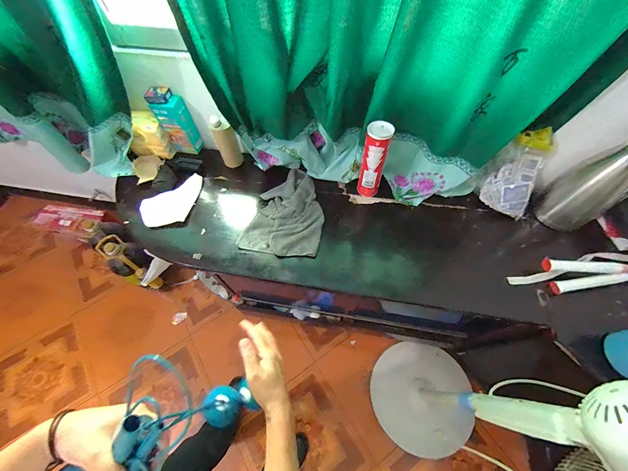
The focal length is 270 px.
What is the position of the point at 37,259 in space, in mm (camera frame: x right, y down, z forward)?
(-1553, 134, 1510)

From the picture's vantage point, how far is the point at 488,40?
49.3cm

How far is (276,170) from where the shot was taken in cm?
94.5

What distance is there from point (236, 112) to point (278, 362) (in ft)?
2.186

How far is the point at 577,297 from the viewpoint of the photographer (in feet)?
2.339

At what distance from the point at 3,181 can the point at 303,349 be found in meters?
1.904

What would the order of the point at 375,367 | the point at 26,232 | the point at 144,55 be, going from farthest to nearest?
the point at 26,232 > the point at 375,367 > the point at 144,55

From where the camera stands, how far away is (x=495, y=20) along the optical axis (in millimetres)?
466

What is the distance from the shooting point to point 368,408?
1.097m

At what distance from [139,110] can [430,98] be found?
891 mm

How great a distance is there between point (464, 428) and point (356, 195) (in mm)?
961

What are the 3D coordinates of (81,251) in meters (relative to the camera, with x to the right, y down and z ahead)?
(-1.316, 0.091, 1.520)

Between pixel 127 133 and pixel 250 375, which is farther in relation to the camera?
pixel 127 133

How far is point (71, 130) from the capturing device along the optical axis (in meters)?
1.126

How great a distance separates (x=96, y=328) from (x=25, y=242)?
73.0cm

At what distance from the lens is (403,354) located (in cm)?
112.7

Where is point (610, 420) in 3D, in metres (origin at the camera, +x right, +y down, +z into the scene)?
(0.330, 0.205, 0.299)

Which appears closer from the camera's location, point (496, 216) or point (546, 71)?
point (546, 71)

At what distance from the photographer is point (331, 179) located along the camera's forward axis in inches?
35.75

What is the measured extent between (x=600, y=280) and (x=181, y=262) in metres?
1.113

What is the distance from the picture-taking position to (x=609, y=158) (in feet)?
2.059

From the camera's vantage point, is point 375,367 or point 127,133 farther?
point 375,367

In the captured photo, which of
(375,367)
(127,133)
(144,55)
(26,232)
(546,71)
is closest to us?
(546,71)
